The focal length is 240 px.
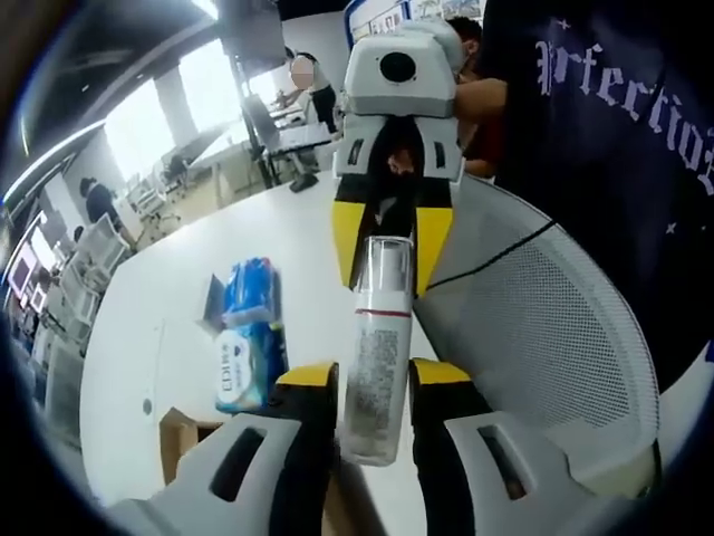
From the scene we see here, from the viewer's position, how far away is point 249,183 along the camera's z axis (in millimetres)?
2299

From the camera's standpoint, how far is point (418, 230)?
121 millimetres

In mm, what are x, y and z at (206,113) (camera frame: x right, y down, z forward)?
(-3189, -2882, 3217)

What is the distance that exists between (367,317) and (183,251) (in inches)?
30.70

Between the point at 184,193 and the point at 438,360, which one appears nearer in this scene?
the point at 438,360

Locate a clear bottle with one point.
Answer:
[377, 357]

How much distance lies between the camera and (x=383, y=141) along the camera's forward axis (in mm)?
154

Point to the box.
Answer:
(176,433)

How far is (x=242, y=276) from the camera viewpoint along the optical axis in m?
0.395

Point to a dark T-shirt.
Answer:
[624,134]

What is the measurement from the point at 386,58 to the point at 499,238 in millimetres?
226

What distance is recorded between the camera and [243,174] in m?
2.170

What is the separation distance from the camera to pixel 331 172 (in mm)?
807

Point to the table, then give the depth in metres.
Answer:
(167, 303), 0.453 metres

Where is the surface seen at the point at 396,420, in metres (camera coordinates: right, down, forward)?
(0.014, 0.077, 0.093)

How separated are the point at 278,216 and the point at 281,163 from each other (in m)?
2.011

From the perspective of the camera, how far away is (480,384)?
279mm

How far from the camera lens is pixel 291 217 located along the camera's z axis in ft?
2.030

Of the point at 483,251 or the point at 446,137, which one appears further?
the point at 483,251

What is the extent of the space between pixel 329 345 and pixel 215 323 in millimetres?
223

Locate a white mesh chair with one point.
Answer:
(547, 323)

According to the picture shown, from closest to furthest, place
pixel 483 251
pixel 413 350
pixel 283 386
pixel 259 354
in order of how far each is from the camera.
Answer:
pixel 283 386
pixel 483 251
pixel 259 354
pixel 413 350
